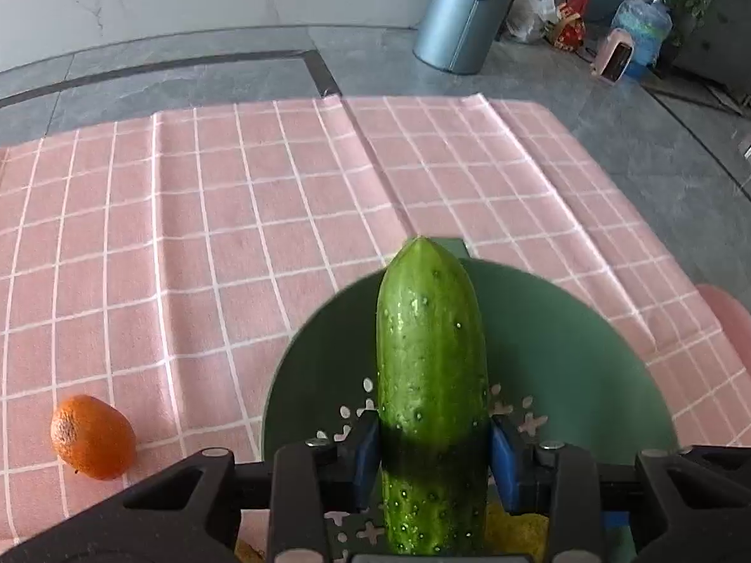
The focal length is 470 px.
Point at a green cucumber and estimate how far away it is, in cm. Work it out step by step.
Location: (431, 362)
Opposite edges: (376, 396), (488, 396)
Apparent size = 488 − 376 = 112 px
True size ≈ 3.4 cm
Depth = focal length × true size ÷ apparent size = 470 × 3.4 ÷ 112 = 14.3 cm
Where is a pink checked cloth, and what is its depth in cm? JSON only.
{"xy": [184, 236], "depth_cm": 28.4}
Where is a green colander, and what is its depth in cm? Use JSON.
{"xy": [564, 331], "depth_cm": 24.1}
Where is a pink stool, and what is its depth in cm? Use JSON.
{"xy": [742, 331], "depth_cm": 69.3}
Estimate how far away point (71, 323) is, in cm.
22.4
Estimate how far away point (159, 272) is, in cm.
26.1
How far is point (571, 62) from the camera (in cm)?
180.5
